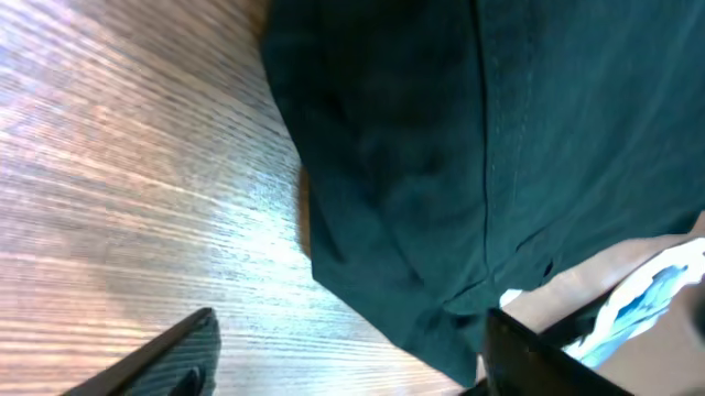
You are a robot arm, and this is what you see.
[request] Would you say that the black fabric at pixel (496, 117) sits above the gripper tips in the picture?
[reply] Yes.
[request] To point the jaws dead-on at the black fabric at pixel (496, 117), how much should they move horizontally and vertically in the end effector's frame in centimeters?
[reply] Right 4.8cm, then up 4.5cm.
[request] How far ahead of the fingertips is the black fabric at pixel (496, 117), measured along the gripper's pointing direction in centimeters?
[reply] 4.7cm.
